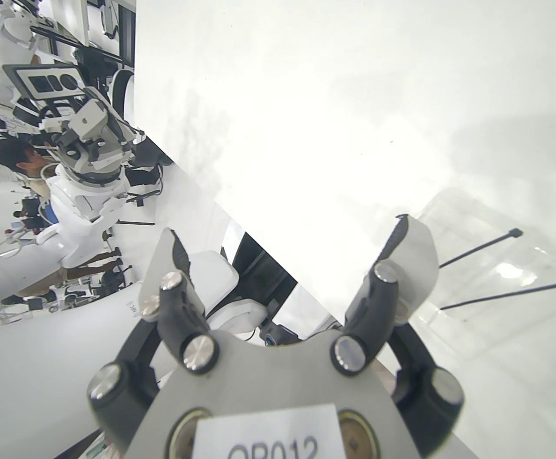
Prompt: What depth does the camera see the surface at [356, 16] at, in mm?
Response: Approximately 190 millimetres

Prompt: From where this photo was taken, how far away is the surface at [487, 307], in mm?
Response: Approximately 165 millimetres

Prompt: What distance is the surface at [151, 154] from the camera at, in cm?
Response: Approximately 152.4 centimetres

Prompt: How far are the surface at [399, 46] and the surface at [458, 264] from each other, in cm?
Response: Approximately 20.2 centimetres

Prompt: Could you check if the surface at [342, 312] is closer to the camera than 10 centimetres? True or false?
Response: False

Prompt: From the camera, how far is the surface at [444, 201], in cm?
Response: Approximately 17.3 centimetres

